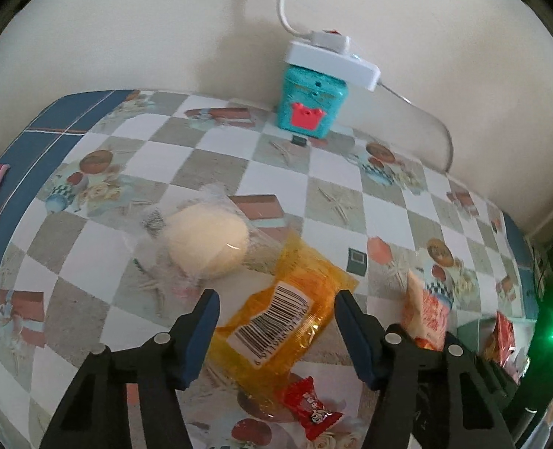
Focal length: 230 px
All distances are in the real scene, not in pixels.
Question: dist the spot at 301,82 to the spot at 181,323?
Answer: Around 26.5 cm.

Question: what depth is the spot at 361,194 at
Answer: About 25.3 cm.

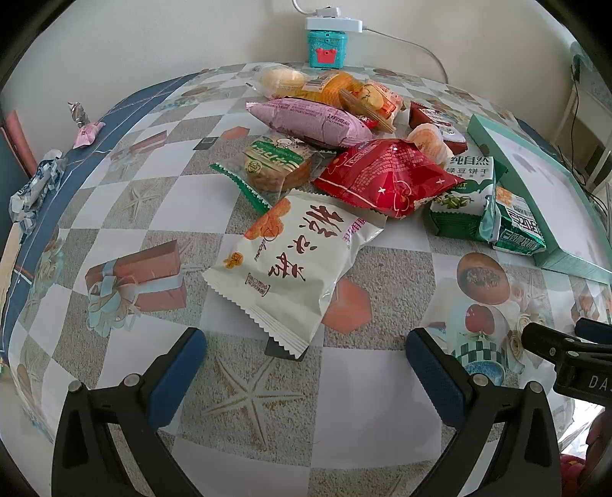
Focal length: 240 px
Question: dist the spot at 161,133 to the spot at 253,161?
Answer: Around 19.7 cm.

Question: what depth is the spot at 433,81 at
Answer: About 36.9 cm.

